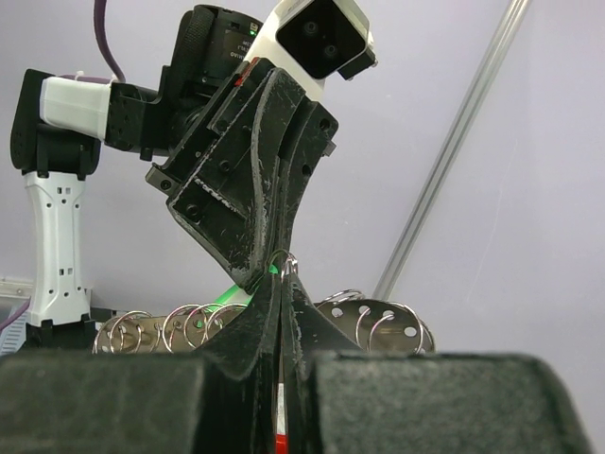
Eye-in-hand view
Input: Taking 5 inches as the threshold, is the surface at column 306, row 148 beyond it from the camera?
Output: yes
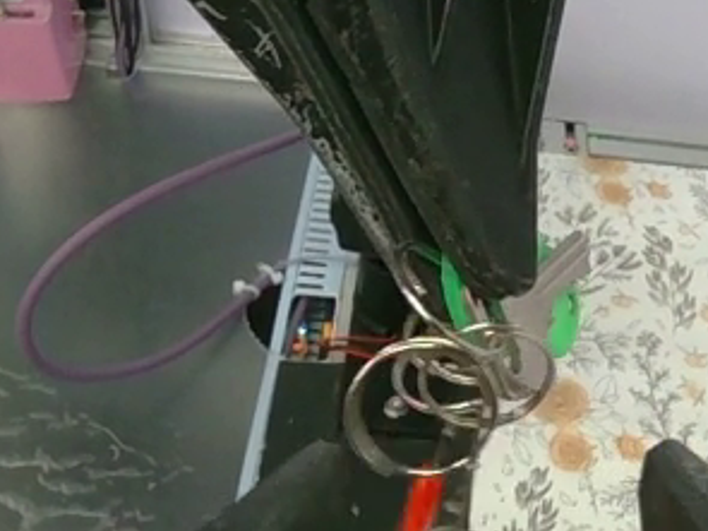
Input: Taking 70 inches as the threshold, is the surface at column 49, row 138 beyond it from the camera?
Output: no
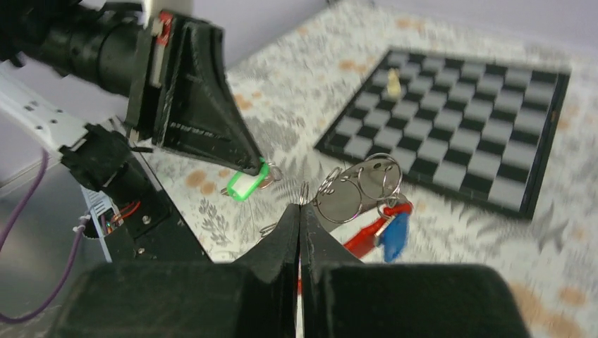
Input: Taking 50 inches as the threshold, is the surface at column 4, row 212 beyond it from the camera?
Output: no
